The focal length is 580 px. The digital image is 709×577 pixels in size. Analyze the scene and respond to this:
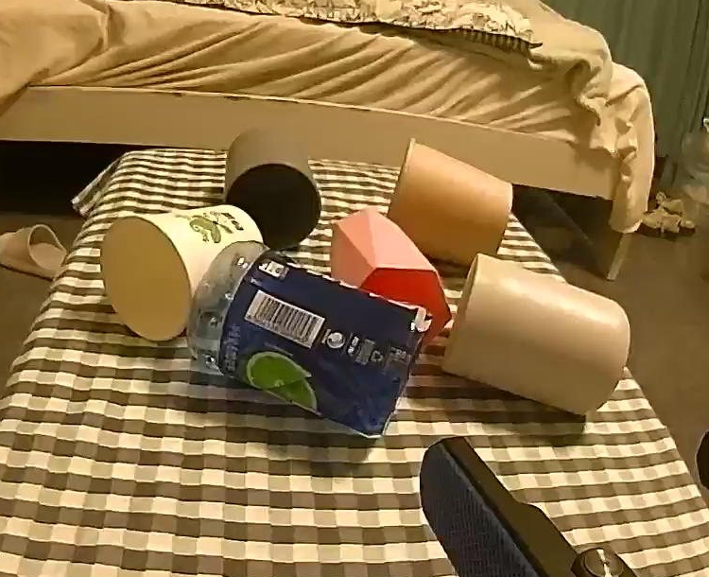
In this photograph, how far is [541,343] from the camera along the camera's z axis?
30.5cm

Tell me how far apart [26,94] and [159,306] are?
1.148 m

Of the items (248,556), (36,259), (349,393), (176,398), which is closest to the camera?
(248,556)

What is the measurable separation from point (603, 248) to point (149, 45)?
1418mm

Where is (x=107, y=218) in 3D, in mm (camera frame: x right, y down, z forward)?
(-187, -54, 414)

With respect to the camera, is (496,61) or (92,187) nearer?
(92,187)

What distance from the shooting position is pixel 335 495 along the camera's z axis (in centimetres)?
25.6

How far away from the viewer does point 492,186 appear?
42.8 cm

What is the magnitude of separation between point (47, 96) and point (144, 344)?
1.125 meters

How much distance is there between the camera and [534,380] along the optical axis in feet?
1.026

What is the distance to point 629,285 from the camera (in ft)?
5.633

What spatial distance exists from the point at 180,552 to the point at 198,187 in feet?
1.166

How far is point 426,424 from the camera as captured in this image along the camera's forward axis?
0.309m

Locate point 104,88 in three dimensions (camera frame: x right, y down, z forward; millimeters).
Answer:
(-549, -462, 1180)

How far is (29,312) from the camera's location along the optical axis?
105.0 cm

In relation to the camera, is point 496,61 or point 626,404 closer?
point 626,404

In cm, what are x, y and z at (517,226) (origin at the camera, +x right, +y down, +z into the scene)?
(16.3, -5.8, 55.8)

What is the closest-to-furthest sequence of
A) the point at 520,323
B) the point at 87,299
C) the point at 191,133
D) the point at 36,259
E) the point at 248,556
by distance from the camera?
1. the point at 248,556
2. the point at 520,323
3. the point at 87,299
4. the point at 36,259
5. the point at 191,133

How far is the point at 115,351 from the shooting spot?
11.78 inches

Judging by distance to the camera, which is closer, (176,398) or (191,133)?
(176,398)

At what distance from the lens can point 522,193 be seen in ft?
6.480

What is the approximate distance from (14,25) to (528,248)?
1.228m

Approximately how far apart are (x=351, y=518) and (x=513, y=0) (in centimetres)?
212.9
